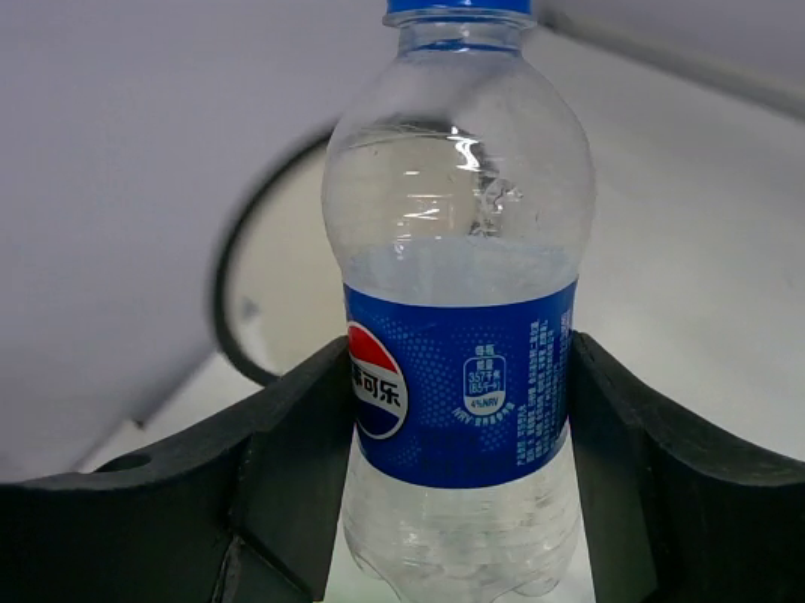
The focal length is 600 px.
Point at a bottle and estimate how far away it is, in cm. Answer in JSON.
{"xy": [459, 188], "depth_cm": 10.9}
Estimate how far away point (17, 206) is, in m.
0.509
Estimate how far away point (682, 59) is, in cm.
65.8
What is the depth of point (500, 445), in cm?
12.1
